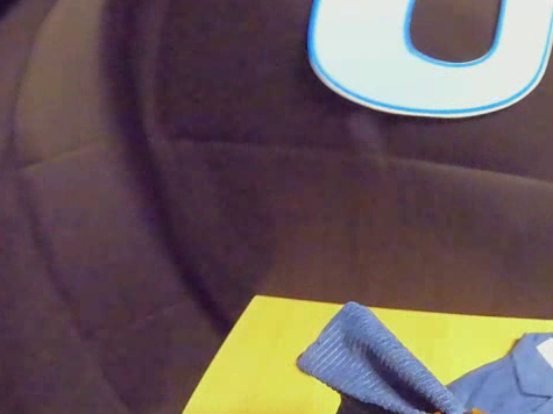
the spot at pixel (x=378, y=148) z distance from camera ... 433 mm
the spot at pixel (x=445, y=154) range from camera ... 410 mm
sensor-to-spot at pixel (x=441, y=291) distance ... 490 mm
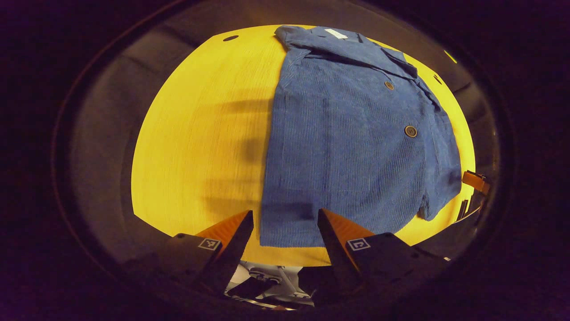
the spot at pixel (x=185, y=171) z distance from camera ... 196 mm
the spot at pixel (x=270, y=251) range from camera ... 167 mm
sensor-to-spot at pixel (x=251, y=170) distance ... 186 mm
